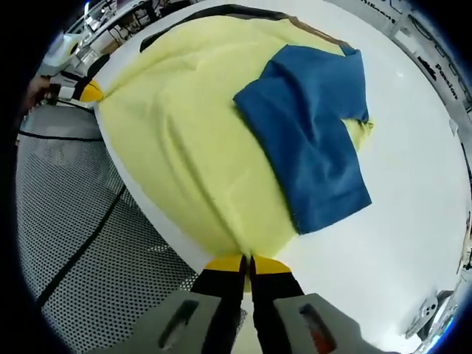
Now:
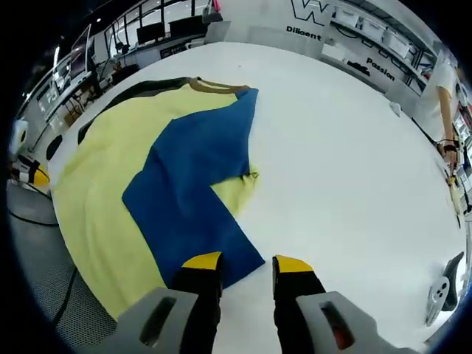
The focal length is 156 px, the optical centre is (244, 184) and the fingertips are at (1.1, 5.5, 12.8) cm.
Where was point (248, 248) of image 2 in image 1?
[362, 187]
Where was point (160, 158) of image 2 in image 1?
[288, 72]
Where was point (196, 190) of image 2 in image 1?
[328, 117]
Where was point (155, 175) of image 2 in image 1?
[280, 87]
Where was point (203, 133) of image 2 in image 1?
[327, 69]
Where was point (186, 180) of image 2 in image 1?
[318, 104]
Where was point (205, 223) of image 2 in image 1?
[335, 150]
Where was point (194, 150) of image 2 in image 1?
[322, 80]
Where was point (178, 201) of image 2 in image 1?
[312, 120]
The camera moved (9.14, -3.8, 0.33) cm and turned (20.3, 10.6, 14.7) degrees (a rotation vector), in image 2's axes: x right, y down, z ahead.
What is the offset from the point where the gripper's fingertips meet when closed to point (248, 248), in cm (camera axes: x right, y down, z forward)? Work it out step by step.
In image 1: (362, 187)
Lens distortion: too large to triangulate
Estimated depth: about 13.4 cm
Right of the camera: about 0.4 cm
Down from the camera: about 5.9 cm
Offset = (right, down, depth) - fingertips = (0.4, 5.9, 13.4) - (1.1, 5.5, 12.8) = (-0.7, 0.4, 0.6) cm
Would closing now pinch that exact spot? maybe
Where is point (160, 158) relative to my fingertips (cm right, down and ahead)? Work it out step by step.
In image 1: (288, 72)
Lens distortion: too large to triangulate
Estimated depth: about 16.2 cm
Right of the camera: about -9.9 cm
Down from the camera: about -3.0 cm
Offset = (right, down, depth) - fingertips = (-9.9, -3.0, 16.2) - (1.1, 5.5, 12.8) = (-11.0, -8.5, 3.4) cm
Would closing now pinch that exact spot? no
